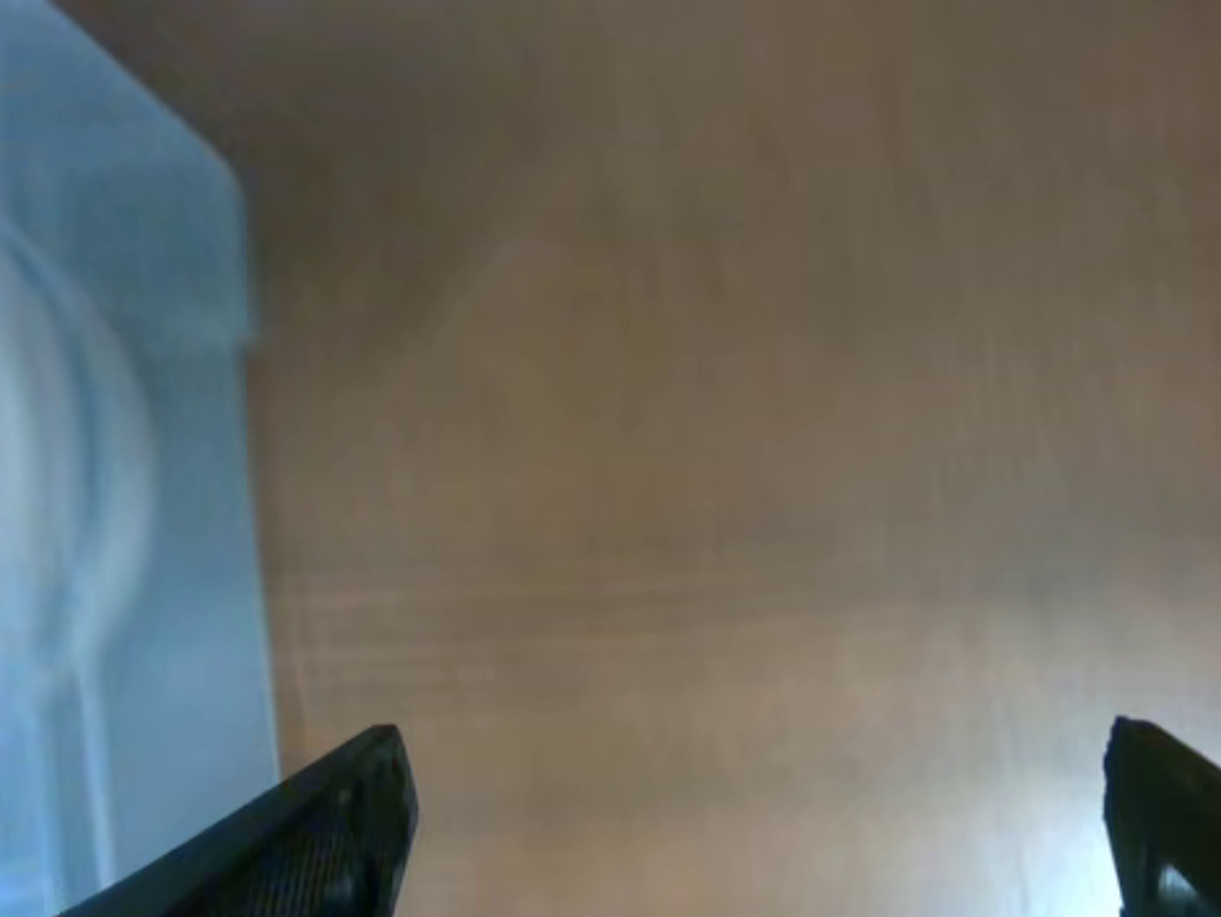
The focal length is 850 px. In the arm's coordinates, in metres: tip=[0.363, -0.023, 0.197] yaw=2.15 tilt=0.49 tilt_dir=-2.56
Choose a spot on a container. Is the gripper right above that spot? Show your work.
Container: pixel (94, 390)
Where the gripper would land: (741, 600)
Offset right in the image ≈ -0.189 m
Offset up in the image ≈ 0.065 m
Image right, in the arm's axes = (cos(yaw), sin(yaw)) = (cos(2.15), sin(2.15)) = (-0.547, 0.837)
Image up, in the arm's axes = (-sin(yaw), cos(yaw)) = (-0.837, -0.547)
Move = offset right · image right + offset up · image up = -0.189 · (-0.547, 0.837) + 0.065 · (-0.837, -0.547) = (0.049, -0.194) m
Target = tip + move = (0.363, -0.023) + (0.049, -0.194) = (0.412, -0.217) m
Distance to move = √(0.049² + (-0.194)²) = 0.200 m
Lined up (within 0.02 m)? 0.200 ≥ 0.02, so no
